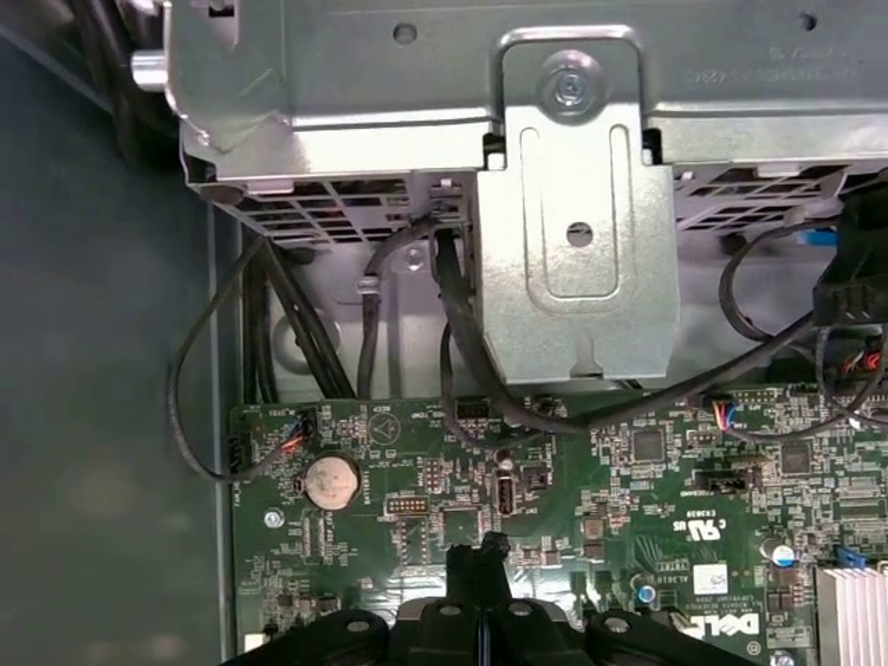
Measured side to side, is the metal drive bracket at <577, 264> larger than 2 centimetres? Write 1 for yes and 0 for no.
1
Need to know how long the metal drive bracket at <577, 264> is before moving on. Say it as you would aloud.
Nine centimetres
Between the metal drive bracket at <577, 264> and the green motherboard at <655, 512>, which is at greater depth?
The green motherboard
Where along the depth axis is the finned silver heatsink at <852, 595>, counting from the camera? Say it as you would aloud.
Twenty centimetres
